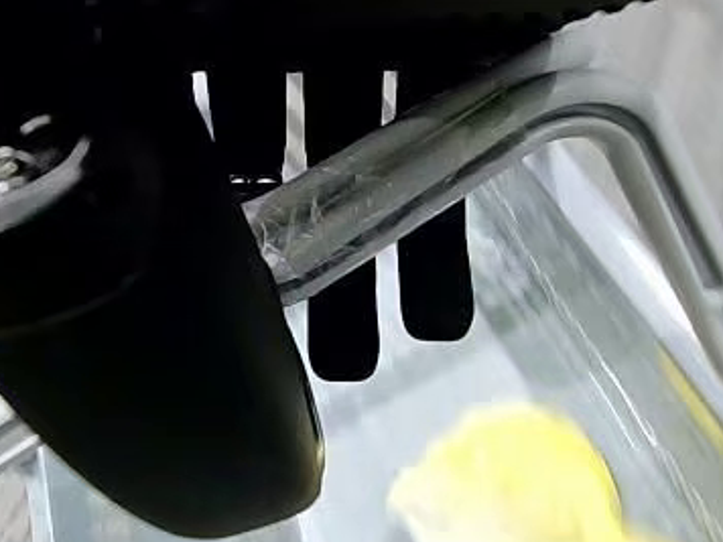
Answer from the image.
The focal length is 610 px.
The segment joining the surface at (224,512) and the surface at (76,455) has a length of 24 mm.
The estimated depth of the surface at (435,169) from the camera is 90 mm.
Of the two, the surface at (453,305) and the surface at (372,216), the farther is the surface at (453,305).
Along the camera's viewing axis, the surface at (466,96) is 88 mm out.
